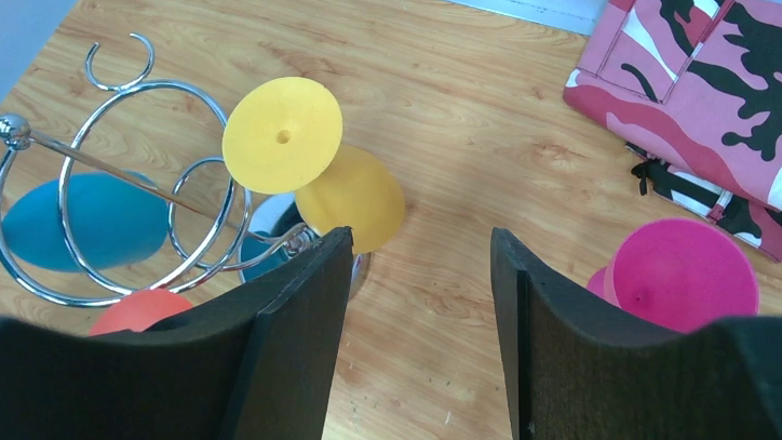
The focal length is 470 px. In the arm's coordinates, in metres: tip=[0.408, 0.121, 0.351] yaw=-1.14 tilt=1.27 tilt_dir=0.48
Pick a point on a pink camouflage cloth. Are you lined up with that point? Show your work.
Pink camouflage cloth: at (743, 88)
Where the gripper would land if lowered vertically: (480, 329)
Error right in the picture ≈ 0.242 m
Error up in the picture ≈ 0.191 m
Picture right, in the arm's axes = (cos(yaw), sin(yaw)) = (cos(-1.14), sin(-1.14)) = (0.418, -0.909)
Picture up, in the arm's axes = (-sin(yaw), cos(yaw)) = (0.909, 0.418)
Move = error right · picture right + error up · picture up = 0.242 · (0.418, -0.909) + 0.191 · (0.909, 0.418) = (0.275, -0.140) m
New position = tip + move = (0.408, 0.121) + (0.275, -0.140) = (0.683, -0.019) m
Distance to move = √(0.275² + (-0.140)²) = 0.309 m
Lined up (within 0.02 m)? 0.309 ≥ 0.02, so no
